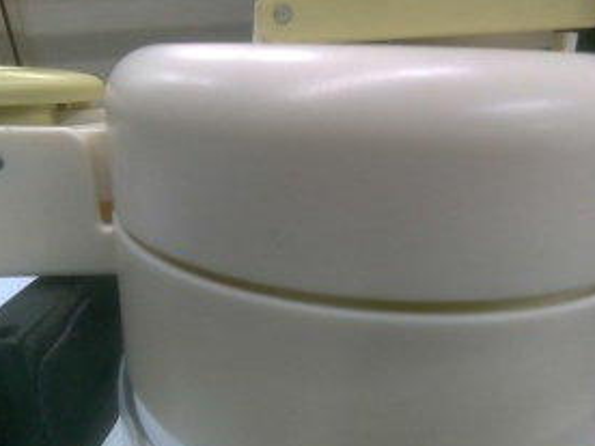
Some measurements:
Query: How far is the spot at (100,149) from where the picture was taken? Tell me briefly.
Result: 2.5 in.
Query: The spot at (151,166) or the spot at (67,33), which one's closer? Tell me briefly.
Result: The closer one is the spot at (151,166).
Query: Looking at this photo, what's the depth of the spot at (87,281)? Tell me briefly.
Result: I'd say 2.8 in.
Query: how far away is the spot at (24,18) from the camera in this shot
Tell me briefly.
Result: About 45.4 in from the camera.
